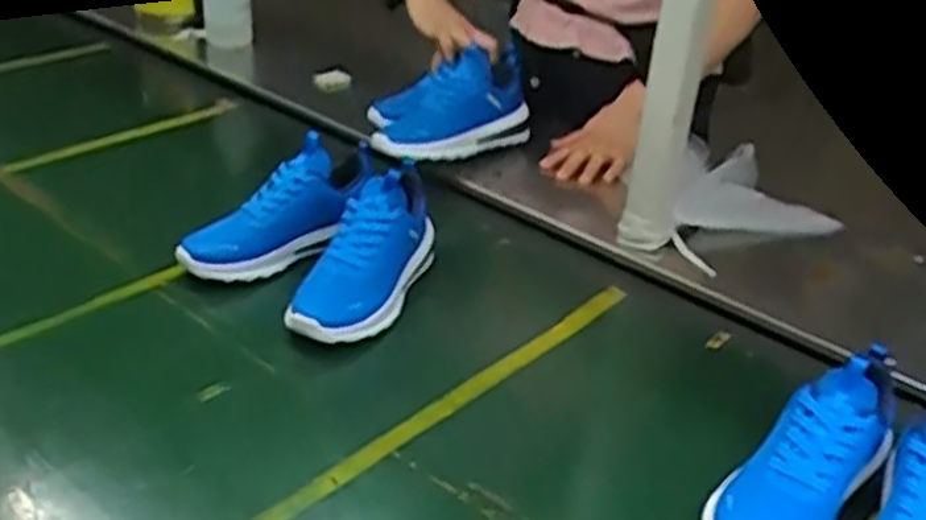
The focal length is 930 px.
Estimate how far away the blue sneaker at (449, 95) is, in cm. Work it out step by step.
Edges: (369, 137), (524, 95)
Real size across the view ≈ 20.6 cm
Size in the image = sqrt((524 - 369)^2 + (137 - 95)^2) = 161 px
Distance from the camera = focal length * real size / size in the image = 930 * 20.6 / 161 = 119.0 cm
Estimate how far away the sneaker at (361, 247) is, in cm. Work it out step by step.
Edges: (413, 165), (313, 340)
Real size across the view ≈ 20.6 cm
Size in the image = sqrt((413 - 313)^2 + (340 - 165)^2) = 202 px
Distance from the camera = focal length * real size / size in the image = 930 * 20.6 / 202 = 94.8 cm
